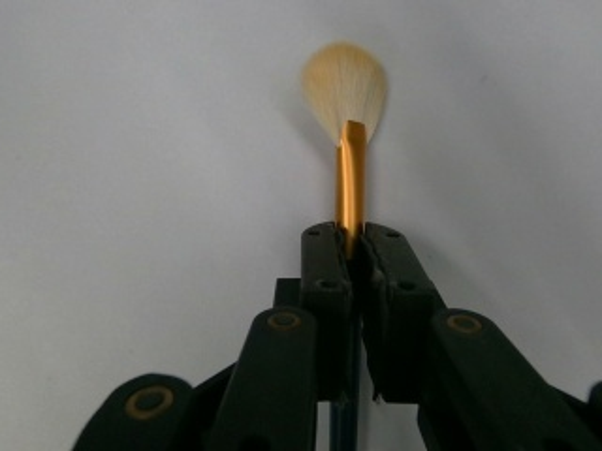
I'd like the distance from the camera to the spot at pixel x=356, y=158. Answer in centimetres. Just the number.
10.6
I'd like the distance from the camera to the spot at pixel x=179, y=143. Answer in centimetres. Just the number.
11.7
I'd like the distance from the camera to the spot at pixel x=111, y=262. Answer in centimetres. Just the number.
11.6
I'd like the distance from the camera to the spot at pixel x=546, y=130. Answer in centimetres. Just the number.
11.2
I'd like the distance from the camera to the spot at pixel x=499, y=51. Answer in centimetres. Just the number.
11.4
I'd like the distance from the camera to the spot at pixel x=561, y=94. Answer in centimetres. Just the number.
11.2
